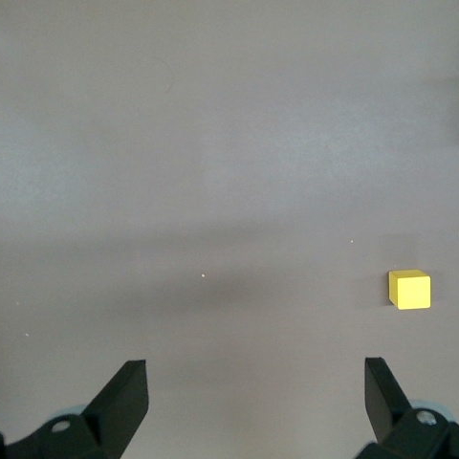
Q1. The yellow block: how wide?
A) 59 mm B) 35 mm
A1. A

Q2. camera to the yellow block distance pls
A) 894 mm B) 557 mm
A2. B

